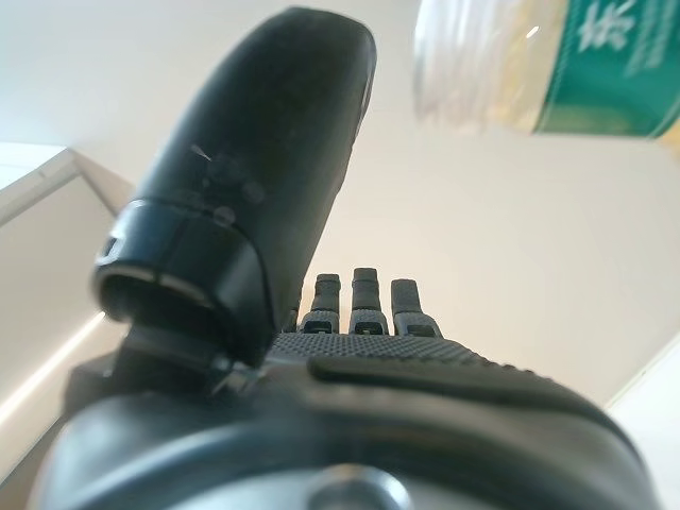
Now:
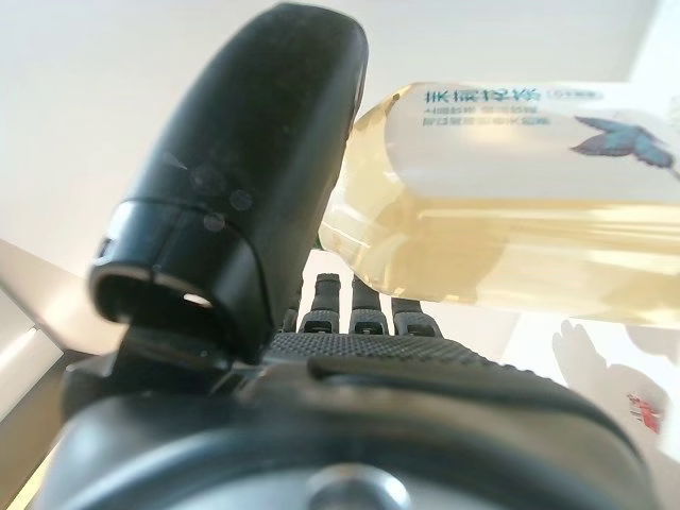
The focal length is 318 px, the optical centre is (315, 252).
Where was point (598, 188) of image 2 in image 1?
out of view
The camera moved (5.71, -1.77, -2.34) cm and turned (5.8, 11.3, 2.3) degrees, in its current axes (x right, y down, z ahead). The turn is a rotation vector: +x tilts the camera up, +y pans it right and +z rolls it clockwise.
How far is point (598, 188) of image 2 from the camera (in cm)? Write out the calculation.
Match in image 1: out of view, so can't triangulate
Estimated depth ≈ 8.0 cm
